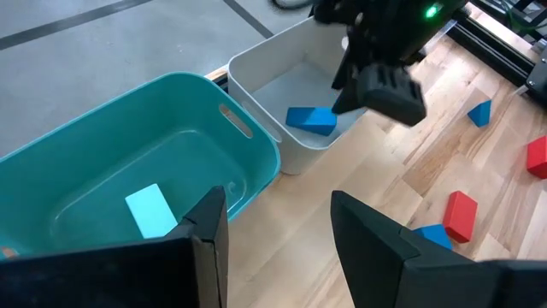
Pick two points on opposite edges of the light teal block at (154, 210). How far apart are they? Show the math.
Physical size ≈ 3.0 cm
Endpoints: (135, 221), (167, 204)
Size in pixels = sqrt((167 - 135)^2 + (221 - 204)^2) = 36 px
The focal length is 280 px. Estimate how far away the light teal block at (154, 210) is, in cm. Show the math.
Depth = focal length * physical size / size in pixels = 280 * 3.0 / 36 = 23.3 cm
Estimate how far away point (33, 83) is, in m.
1.23
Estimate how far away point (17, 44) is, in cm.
130.5
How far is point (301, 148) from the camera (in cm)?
25.7
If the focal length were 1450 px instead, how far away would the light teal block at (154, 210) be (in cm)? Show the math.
Depth = focal length * physical size / size in pixels = 1450 * 3.0 / 36 = 120.8 cm
